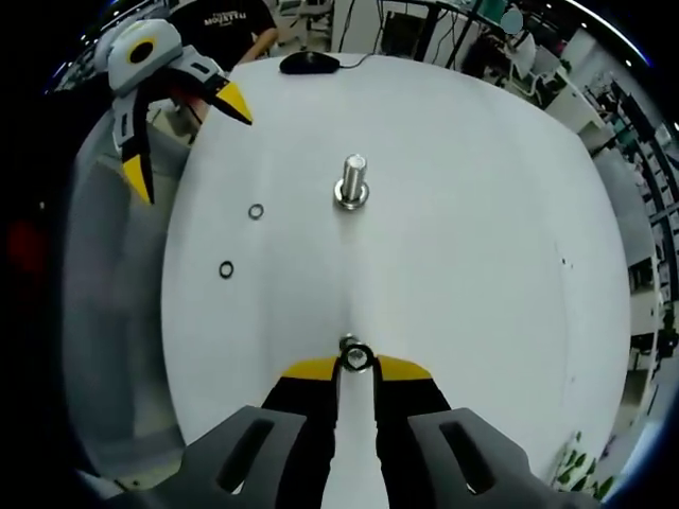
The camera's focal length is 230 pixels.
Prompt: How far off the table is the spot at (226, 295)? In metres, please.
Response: 0.000 meters

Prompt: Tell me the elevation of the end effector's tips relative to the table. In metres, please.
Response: 0.076 meters

